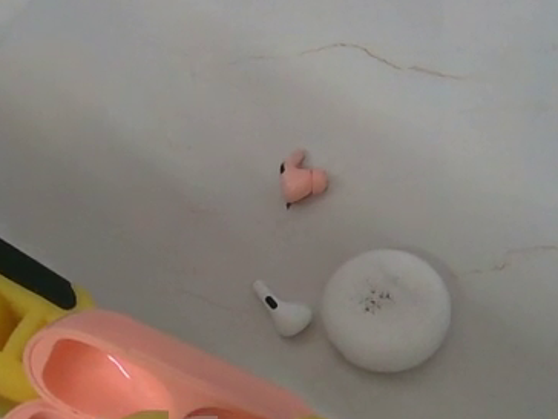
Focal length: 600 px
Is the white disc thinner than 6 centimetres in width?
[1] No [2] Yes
2
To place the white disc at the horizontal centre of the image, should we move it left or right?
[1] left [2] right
1
